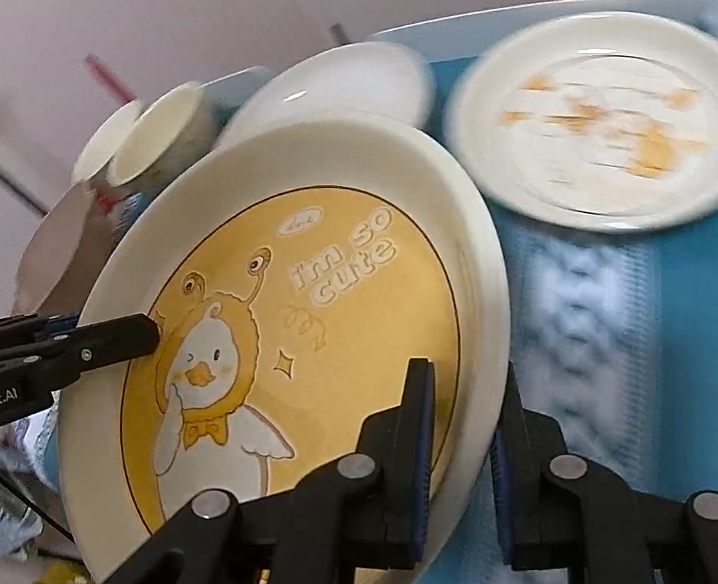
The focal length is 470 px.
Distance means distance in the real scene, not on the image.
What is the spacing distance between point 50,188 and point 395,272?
32.18 inches

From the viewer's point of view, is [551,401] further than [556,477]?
Yes

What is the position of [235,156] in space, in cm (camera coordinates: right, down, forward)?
(-5.3, -5.5, 18.7)

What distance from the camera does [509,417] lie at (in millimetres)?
92

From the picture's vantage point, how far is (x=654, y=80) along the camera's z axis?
201 mm

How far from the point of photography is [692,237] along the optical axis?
18.1cm

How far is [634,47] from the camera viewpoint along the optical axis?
0.691 feet

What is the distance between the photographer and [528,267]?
0.213 metres

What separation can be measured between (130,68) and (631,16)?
90.3cm

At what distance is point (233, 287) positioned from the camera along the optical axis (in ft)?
0.604

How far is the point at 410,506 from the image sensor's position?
0.076 metres

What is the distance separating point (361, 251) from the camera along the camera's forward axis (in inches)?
6.18

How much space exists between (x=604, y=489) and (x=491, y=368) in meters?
0.038

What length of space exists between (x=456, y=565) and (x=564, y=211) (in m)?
0.166

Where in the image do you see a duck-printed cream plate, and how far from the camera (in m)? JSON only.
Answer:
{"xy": [608, 132], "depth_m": 0.206}

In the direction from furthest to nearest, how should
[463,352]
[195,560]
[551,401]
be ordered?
[551,401]
[463,352]
[195,560]

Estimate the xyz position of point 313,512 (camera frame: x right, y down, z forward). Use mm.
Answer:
(-9, 36, 72)

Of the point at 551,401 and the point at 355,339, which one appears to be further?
the point at 551,401
